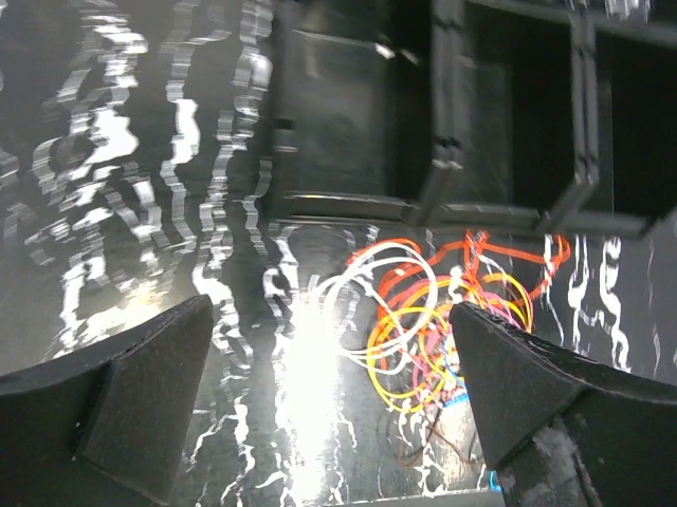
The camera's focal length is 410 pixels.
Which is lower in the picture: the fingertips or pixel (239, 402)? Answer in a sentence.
Pixel (239, 402) is lower in the picture.
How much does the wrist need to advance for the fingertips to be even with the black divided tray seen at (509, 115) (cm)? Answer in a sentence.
In the pointing direction, the distance still to close between the jaws and the black divided tray seen at (509, 115) is 27.9 centimeters.
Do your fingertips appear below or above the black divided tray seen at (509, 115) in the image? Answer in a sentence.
The fingertips appear below the black divided tray seen at (509, 115) in the image.
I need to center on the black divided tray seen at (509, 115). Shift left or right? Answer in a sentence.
Relative to my fingers, the black divided tray seen at (509, 115) is on my right.
